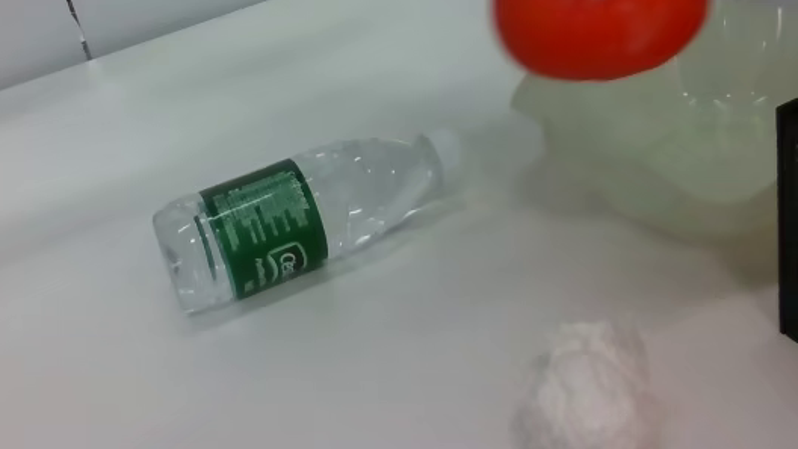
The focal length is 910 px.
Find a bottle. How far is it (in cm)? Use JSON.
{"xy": [235, 239], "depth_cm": 47.2}
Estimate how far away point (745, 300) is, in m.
0.420
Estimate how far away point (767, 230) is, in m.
0.458
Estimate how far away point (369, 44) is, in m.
0.795
